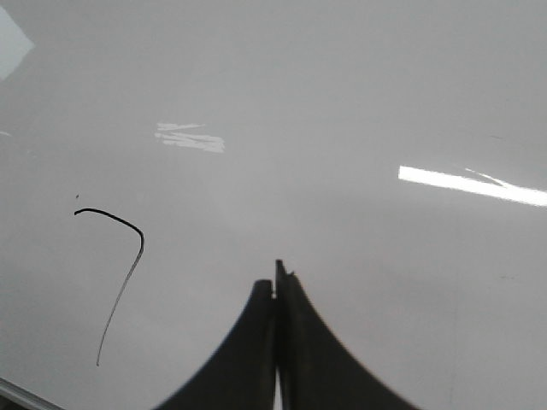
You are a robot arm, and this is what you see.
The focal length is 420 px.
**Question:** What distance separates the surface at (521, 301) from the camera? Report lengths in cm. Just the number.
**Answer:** 30.0

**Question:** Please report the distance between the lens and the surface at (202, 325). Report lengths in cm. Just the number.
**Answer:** 39.6

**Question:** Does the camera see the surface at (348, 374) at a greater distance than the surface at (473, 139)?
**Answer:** Nope.

